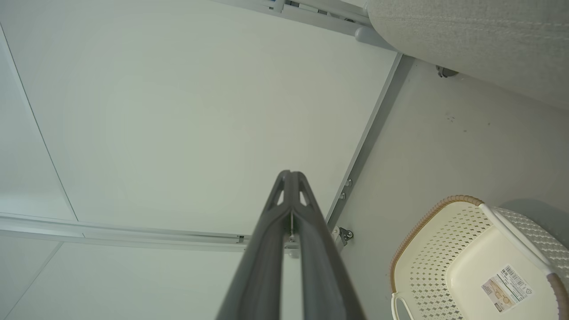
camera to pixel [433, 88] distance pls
Roughly 630 mm from the viewpoint.
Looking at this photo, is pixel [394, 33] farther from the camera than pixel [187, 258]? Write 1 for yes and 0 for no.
0
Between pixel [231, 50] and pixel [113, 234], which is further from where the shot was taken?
Probably pixel [113, 234].
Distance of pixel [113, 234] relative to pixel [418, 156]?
Around 1274 mm.
